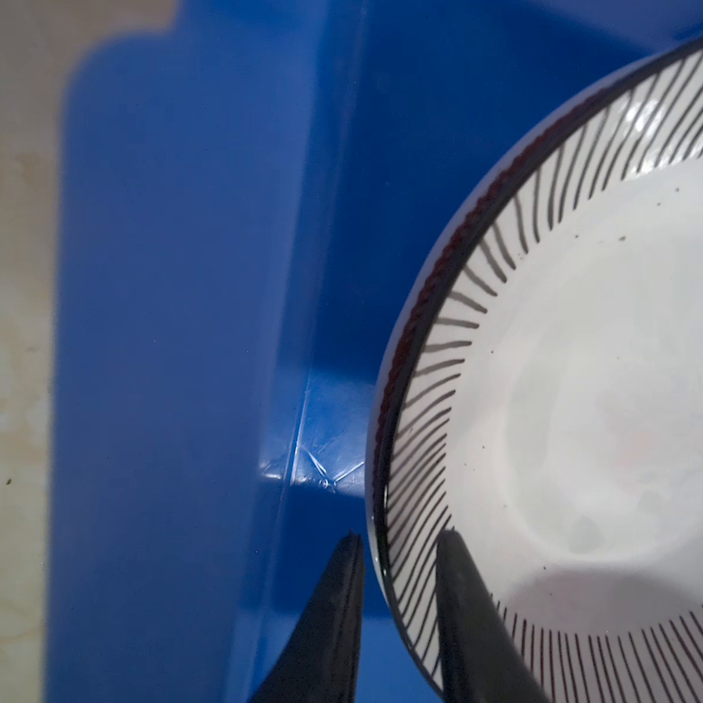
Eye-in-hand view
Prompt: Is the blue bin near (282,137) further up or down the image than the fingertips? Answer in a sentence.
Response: In the image, the blue bin near (282,137) appears further up.

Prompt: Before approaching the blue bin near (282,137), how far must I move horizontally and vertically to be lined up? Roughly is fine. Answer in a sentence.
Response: Correction is 32 millimeters left and 85 millimeters up.

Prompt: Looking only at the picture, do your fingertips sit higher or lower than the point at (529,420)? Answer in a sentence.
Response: The fingertips are lower in the picture.

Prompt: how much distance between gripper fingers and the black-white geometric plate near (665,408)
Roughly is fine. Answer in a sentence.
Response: That's about 104 millimeters.

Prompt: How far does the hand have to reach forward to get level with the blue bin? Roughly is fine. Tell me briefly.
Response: 70 millimeters more.

